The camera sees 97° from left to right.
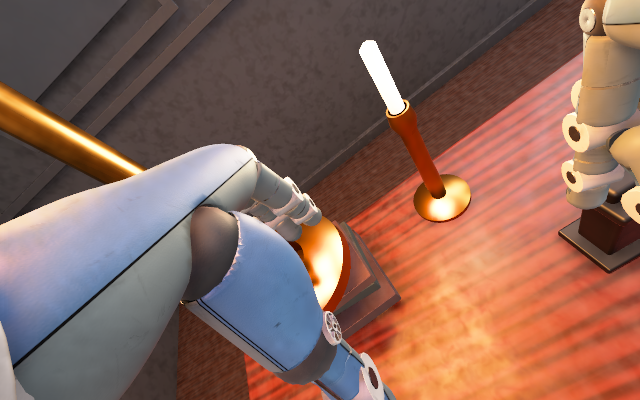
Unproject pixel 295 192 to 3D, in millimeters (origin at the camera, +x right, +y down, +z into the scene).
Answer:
(-22, -7, 256)

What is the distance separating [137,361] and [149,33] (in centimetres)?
164.6

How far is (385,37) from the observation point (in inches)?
69.81

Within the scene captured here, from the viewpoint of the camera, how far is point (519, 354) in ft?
1.683

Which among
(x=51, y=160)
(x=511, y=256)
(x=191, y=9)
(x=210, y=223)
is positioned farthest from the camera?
(x=51, y=160)

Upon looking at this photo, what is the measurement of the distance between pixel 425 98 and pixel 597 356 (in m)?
1.894

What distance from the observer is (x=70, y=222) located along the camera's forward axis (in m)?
0.076

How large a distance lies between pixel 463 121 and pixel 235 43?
1414 mm

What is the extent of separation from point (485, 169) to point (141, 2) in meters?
1.601

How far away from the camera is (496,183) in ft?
2.266

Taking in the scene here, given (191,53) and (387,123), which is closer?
(191,53)

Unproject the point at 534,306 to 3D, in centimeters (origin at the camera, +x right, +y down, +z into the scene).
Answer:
(40.2, 19.9, 53.5)

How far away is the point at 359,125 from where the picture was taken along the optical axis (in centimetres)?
212.4

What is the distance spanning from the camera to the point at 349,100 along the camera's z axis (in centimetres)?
196.8

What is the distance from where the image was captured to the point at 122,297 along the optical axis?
73mm

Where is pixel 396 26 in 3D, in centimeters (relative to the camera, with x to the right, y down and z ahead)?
(46.9, -106.3, 175.2)

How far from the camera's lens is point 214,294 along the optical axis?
108 millimetres

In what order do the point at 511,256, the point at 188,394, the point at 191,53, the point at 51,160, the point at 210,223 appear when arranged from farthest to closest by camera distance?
the point at 188,394, the point at 51,160, the point at 191,53, the point at 511,256, the point at 210,223

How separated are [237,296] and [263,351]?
0.106 ft

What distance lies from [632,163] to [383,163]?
72.30 inches

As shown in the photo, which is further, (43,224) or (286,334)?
(286,334)

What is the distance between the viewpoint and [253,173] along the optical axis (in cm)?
17.6

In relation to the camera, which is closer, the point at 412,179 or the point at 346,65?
the point at 412,179
